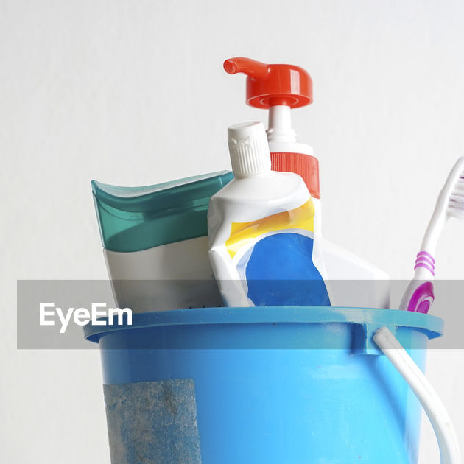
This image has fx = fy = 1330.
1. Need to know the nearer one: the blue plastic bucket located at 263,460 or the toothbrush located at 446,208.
The blue plastic bucket.
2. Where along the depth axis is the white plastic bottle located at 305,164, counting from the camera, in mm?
651 mm.
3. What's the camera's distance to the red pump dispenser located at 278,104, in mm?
666 mm.
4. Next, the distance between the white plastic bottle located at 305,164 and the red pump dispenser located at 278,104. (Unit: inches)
1.5 in.
